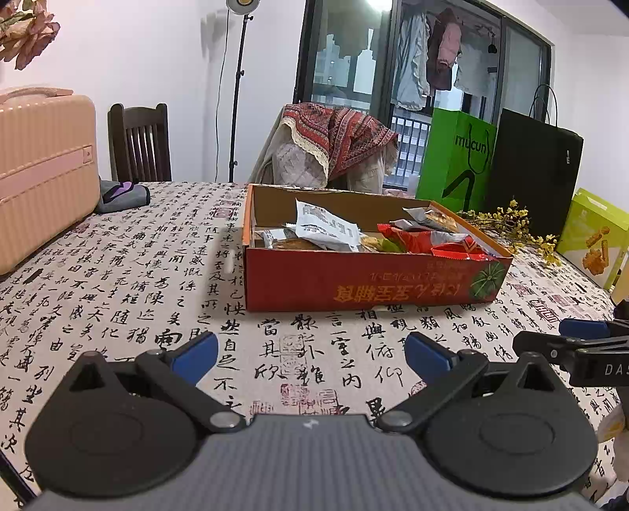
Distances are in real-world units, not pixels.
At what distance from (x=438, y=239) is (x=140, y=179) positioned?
98.7 centimetres

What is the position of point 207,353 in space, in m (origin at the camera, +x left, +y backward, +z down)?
(0.046, -0.118, 0.040)

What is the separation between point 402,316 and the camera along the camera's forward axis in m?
0.306

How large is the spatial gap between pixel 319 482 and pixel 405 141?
13.572 feet

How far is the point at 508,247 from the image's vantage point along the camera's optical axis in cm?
54.9

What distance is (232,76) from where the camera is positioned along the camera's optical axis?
1.473 meters

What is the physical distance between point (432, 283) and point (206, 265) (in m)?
0.270

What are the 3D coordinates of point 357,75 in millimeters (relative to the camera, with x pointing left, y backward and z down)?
(-343, -1878, -1411)

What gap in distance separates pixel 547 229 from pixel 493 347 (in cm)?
57.3

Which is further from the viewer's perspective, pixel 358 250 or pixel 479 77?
pixel 479 77

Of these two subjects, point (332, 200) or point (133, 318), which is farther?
point (332, 200)

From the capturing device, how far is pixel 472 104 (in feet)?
10.632

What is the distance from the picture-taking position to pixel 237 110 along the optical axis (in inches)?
61.96

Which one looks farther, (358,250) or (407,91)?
(407,91)

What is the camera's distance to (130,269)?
319mm

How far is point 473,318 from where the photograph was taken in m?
0.314

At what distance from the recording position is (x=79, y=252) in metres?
0.336

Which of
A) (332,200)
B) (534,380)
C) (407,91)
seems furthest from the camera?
(407,91)

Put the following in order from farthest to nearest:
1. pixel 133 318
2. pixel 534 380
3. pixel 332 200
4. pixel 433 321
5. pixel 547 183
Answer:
pixel 547 183 > pixel 332 200 > pixel 433 321 > pixel 133 318 > pixel 534 380

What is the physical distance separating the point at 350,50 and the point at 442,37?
3.700 feet

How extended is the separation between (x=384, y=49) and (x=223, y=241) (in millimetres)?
2083

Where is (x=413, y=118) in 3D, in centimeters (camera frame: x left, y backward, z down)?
(-136.7, -344.9, -193.8)

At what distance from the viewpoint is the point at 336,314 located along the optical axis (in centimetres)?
29.9
